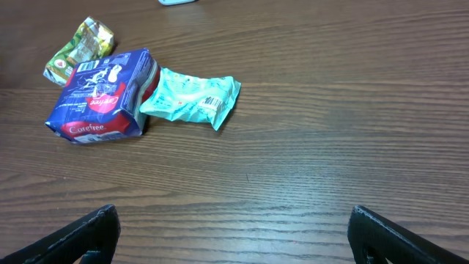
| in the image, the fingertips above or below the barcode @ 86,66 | below |
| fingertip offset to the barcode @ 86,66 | left: 21.7 cm; up: 1.3 cm; forward: 28.3 cm |
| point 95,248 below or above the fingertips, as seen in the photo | below |
